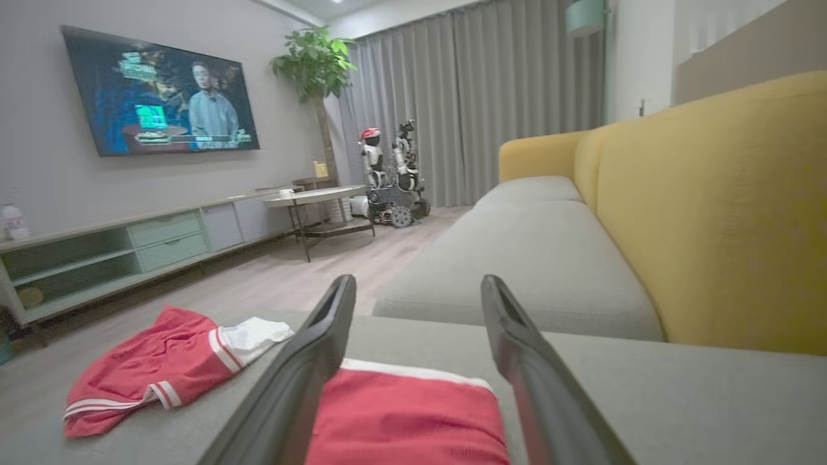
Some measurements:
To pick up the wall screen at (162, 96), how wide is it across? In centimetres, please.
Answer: About 72.6 centimetres
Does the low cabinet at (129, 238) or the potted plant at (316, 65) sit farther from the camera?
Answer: The potted plant
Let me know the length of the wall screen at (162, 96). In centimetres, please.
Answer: About 117.2 centimetres
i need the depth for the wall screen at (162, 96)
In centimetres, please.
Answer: About 208.6 centimetres
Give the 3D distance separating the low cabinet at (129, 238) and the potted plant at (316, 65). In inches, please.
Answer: About 92.1 inches
